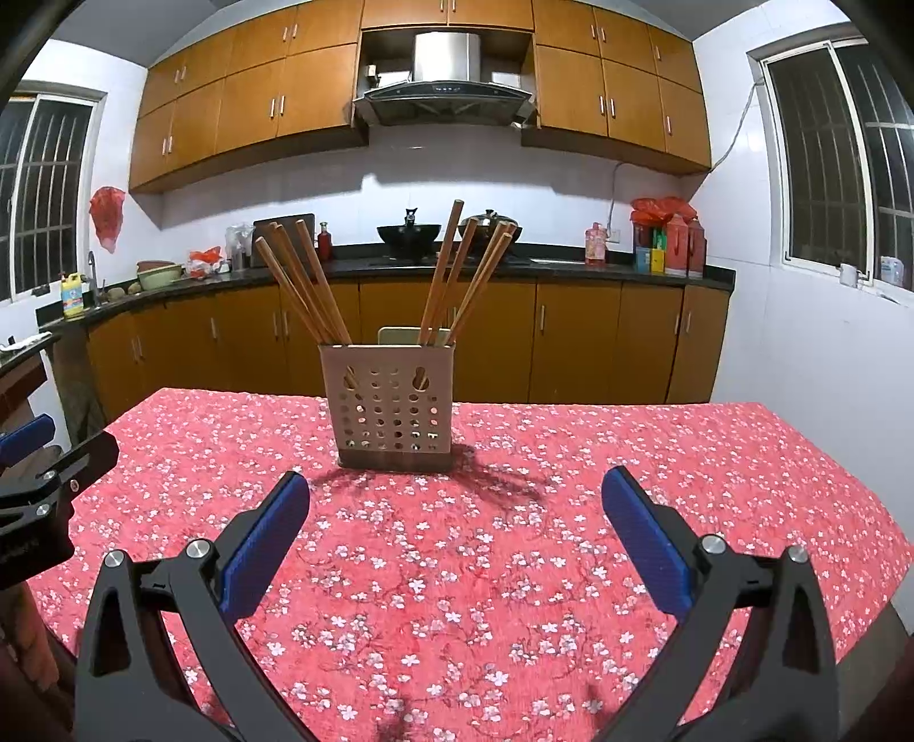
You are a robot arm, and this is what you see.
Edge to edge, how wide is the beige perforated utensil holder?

0.126 meters

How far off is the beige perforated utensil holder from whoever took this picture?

0.343 meters

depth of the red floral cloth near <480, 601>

0.219 meters

